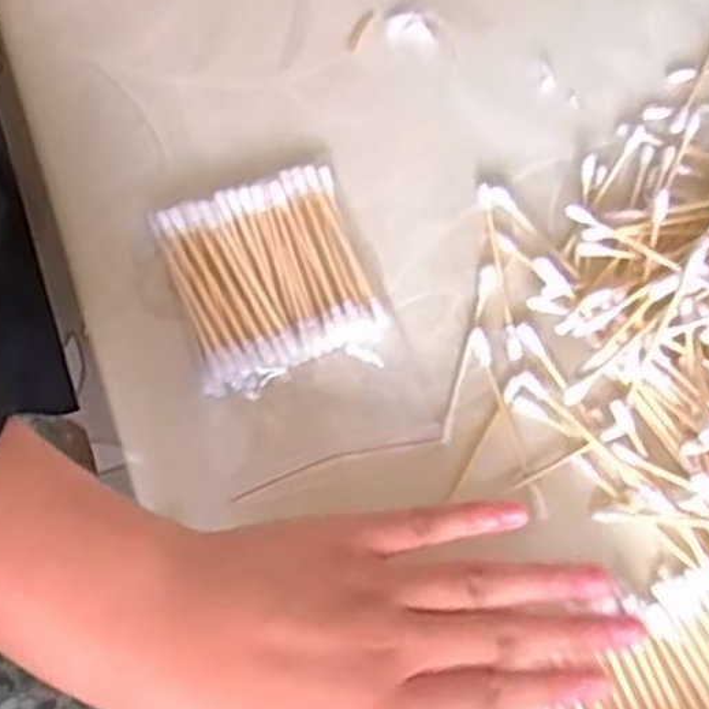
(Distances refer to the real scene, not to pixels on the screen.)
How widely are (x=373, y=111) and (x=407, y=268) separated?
0.067 metres

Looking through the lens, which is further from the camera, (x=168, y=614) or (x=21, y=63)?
(x=21, y=63)

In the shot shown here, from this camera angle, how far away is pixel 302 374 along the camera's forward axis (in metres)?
0.356

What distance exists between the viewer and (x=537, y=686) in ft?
1.029

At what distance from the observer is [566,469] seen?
13.81 inches

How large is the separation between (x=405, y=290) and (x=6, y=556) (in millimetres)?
183

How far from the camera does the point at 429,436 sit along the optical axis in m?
0.347

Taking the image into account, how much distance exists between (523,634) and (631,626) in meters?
0.035

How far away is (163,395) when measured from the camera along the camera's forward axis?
355 mm

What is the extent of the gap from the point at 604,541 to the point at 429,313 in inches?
3.97

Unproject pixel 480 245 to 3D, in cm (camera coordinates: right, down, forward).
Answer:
(4.7, -4.1, 37.5)

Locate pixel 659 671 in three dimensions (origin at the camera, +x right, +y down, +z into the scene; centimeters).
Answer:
(9.9, 10.4, 33.1)

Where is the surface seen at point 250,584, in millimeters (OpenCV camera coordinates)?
(-29, 63, 273)

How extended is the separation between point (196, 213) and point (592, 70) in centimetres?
17.0

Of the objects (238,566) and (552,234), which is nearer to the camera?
(238,566)

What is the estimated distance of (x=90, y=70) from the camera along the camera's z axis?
38.7 centimetres

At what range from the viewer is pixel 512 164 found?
1.261 ft

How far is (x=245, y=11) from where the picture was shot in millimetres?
398

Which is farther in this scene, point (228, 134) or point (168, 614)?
point (228, 134)

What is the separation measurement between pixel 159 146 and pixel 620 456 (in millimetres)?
209

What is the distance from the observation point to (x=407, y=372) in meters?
0.357
